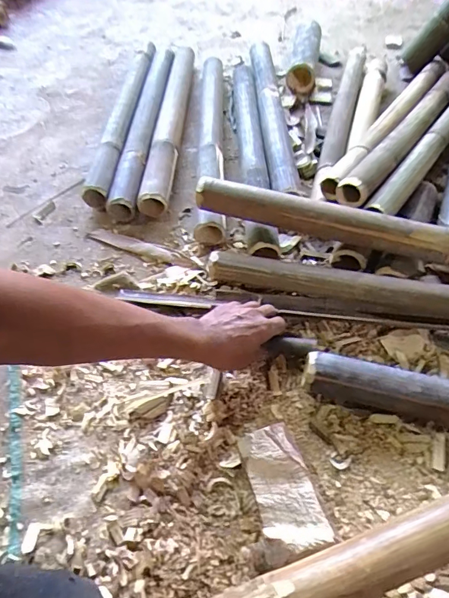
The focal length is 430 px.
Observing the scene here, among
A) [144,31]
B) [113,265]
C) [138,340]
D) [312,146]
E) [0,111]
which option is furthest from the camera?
[144,31]

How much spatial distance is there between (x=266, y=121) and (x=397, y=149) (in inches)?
10.87

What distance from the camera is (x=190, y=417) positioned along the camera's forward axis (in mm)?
577

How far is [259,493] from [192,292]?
322 millimetres

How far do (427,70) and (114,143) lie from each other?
29.44 inches

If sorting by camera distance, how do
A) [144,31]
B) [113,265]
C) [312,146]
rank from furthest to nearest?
[144,31] → [312,146] → [113,265]

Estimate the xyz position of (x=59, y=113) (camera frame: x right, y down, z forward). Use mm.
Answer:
(-403, -456, 1046)

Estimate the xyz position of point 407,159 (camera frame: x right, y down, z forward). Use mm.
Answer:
(323, -247, 754)

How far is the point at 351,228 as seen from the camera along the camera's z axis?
2.089ft

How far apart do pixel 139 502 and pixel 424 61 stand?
3.826 ft

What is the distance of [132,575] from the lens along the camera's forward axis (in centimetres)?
47.6

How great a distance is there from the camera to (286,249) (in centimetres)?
75.2

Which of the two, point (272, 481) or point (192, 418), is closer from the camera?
point (272, 481)

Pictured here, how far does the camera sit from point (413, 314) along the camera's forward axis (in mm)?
618

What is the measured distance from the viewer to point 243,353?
55.4 cm

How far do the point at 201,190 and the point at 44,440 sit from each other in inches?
17.07

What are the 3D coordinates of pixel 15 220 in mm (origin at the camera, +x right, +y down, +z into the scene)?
(-407, -153, 834)

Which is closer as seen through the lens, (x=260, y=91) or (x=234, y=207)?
(x=234, y=207)

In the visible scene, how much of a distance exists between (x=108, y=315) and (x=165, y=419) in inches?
8.81

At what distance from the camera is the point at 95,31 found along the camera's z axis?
1200mm

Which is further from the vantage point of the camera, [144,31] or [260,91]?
[144,31]

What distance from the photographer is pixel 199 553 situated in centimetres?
49.4

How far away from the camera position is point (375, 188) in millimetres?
700
